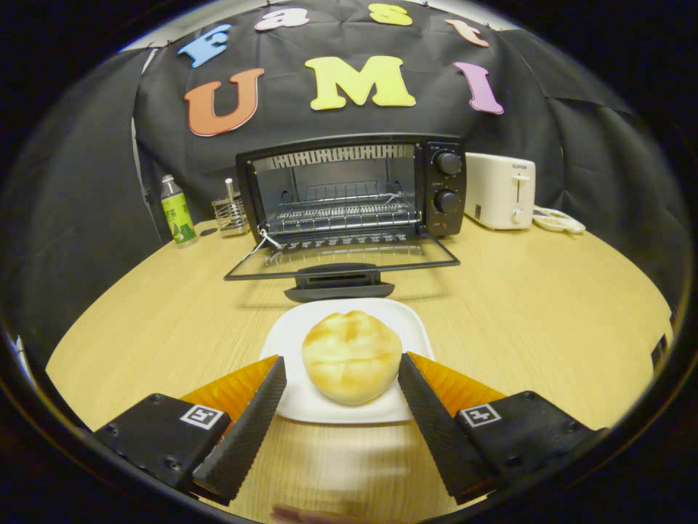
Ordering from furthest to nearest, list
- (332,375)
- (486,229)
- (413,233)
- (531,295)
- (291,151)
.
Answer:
(486,229)
(413,233)
(291,151)
(531,295)
(332,375)

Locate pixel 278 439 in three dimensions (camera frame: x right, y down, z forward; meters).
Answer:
(-0.047, 0.139, 0.113)

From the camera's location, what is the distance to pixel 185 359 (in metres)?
0.181

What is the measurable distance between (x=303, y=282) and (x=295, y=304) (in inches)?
1.27

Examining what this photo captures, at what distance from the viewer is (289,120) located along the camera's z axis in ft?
1.967

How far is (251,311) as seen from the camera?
25.1cm

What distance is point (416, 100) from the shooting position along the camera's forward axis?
1.897ft

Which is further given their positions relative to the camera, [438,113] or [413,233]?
[438,113]

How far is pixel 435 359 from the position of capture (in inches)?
6.82

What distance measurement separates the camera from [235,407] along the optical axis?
76 millimetres

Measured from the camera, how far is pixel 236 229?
0.494m

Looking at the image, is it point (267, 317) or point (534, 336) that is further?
point (267, 317)

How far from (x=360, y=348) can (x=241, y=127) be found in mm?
804

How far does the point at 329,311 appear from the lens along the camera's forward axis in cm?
23.0

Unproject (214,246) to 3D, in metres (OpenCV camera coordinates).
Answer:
(-0.297, -0.043, 0.470)

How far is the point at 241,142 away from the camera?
61.5 cm

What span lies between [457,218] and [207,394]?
0.375 metres

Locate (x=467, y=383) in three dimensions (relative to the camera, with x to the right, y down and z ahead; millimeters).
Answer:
(60, 69, 94)

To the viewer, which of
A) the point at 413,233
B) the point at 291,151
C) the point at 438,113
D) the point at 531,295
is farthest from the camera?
the point at 438,113

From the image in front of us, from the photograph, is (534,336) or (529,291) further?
(529,291)

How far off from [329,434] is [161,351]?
8.26 inches

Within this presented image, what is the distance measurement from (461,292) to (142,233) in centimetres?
102.4

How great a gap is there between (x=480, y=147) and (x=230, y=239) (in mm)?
837
